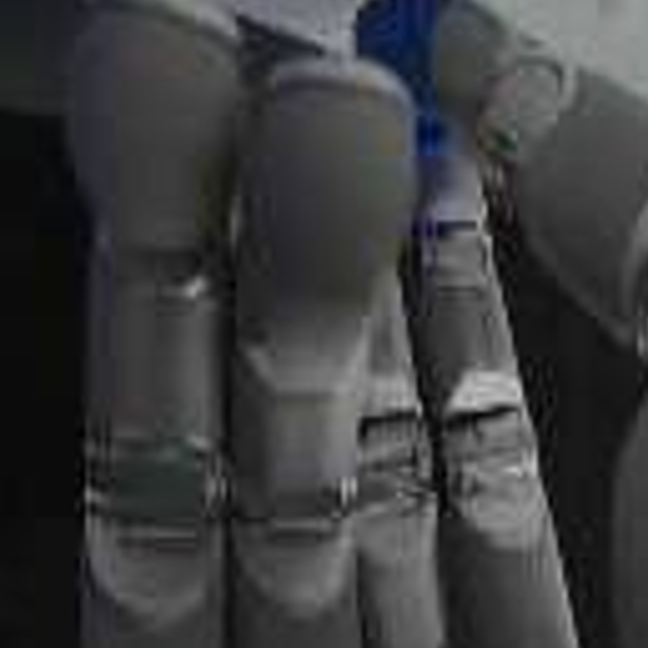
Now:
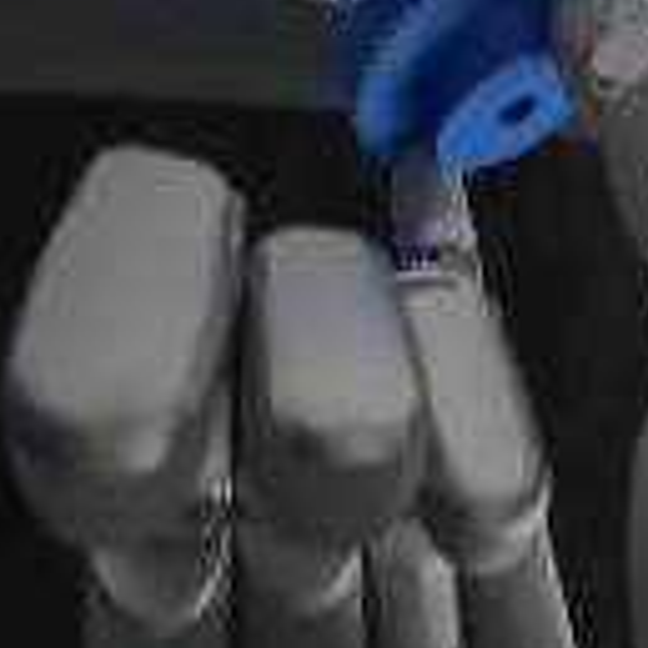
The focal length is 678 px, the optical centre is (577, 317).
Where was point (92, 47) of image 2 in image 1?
[46, 62]
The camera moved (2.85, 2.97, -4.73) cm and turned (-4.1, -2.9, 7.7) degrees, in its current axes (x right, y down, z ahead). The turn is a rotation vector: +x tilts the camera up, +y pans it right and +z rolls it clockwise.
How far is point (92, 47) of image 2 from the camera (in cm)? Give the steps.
In image 1: (46, 62)
Lens distortion: too large to triangulate
Estimated depth ≈ 19.1 cm
